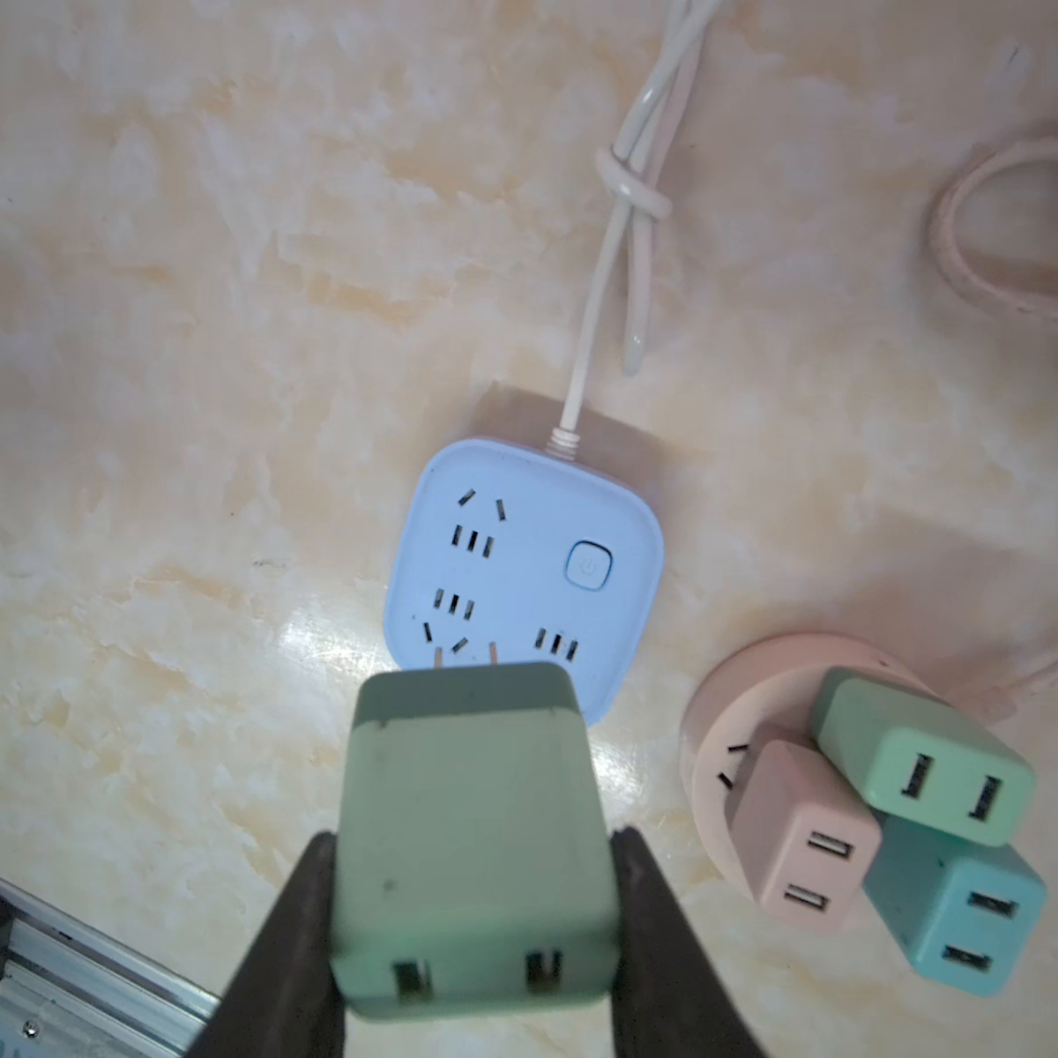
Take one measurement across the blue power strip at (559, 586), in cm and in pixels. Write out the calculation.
True span ≈ 9.7 cm
Opposite edges: (401, 539), (649, 613)
Span in the image = √((649 - 401)² + (613 - 539)²) = 259 px
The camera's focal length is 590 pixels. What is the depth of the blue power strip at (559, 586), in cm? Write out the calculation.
Distance = focal length · true span / span in the image = 590 · 9.7 / 259 = 22.1 cm
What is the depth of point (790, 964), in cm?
26.3
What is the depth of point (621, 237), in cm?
20.5
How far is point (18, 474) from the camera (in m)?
0.30
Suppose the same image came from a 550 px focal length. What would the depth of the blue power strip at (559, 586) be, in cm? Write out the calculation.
Distance = focal length · true span / span in the image = 550 · 9.7 / 259 = 20.6 cm
